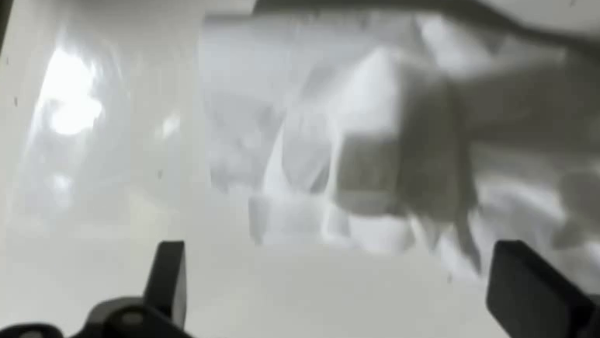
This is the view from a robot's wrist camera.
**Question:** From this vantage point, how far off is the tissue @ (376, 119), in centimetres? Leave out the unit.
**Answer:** 20.1

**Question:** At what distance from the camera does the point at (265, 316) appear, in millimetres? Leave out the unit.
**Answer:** 241

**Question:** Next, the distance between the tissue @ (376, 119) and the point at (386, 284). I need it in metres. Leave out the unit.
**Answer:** 0.067

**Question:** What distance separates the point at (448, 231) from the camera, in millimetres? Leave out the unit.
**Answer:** 212

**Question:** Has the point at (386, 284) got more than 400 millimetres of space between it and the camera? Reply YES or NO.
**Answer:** NO

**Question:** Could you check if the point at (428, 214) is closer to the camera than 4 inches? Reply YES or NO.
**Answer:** NO

